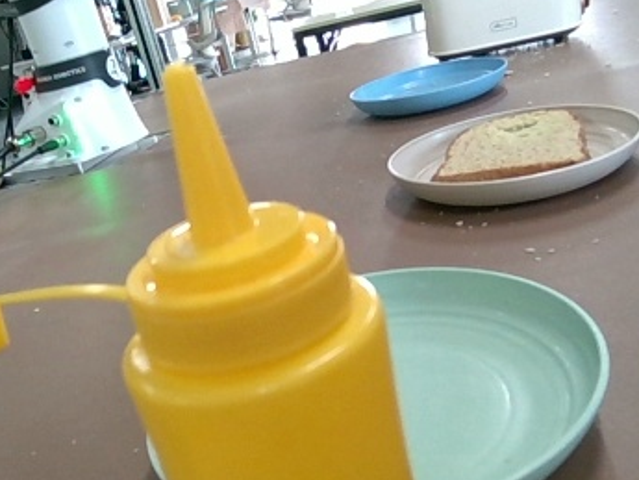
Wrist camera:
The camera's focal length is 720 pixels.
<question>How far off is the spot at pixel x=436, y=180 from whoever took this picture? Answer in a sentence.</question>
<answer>By my estimate, the spot at pixel x=436, y=180 is 559 millimetres from the camera.</answer>
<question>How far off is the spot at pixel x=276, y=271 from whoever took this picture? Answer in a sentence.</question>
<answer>By my estimate, the spot at pixel x=276, y=271 is 110 millimetres from the camera.</answer>
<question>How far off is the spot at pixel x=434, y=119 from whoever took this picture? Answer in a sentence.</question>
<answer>By my estimate, the spot at pixel x=434, y=119 is 829 millimetres from the camera.</answer>
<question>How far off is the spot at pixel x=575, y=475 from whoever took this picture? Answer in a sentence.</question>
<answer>By my estimate, the spot at pixel x=575, y=475 is 262 millimetres from the camera.</answer>
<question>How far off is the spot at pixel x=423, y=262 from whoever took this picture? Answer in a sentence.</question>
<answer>By my estimate, the spot at pixel x=423, y=262 is 474 millimetres from the camera.</answer>
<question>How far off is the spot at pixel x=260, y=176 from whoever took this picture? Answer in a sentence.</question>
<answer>By my estimate, the spot at pixel x=260, y=176 is 768 millimetres from the camera.</answer>
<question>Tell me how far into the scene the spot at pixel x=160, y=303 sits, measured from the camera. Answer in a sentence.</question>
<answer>From where the picture was taken, the spot at pixel x=160, y=303 is about 109 millimetres away.</answer>
